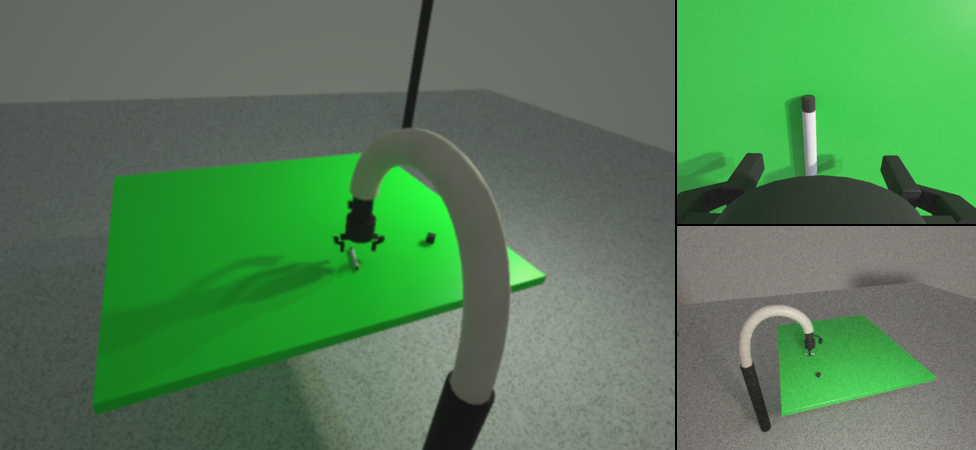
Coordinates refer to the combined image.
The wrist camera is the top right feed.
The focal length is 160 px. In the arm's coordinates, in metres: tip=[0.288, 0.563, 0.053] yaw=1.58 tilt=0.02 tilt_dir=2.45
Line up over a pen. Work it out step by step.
Pen: pixel (809, 133)
Where the gripper would land: (822, 143)
Error right in the image ≈ -0.010 m
Error up in the image ≈ 0.013 m
Image right, in the arm's axes = (cos(yaw), sin(yaw)) = (cos(1.58), sin(1.58)) = (-0.009, 1.000)
Image up, in the arm's axes = (-sin(yaw), cos(yaw)) = (-1.000, -0.009)
Move = error right × image right + error up × image up = -0.010 × (-0.009, 1.000) + 0.013 × (-1.000, -0.009) = (-0.013, -0.010) m
New position = tip + move = (0.288, 0.563) + (-0.013, -0.010) = (0.275, 0.553) m
Length of the move = √((-0.013)² + (-0.010)²) = 0.016 m
Already lined up (within 0.02 m)? 0.016 < 0.02, so yes
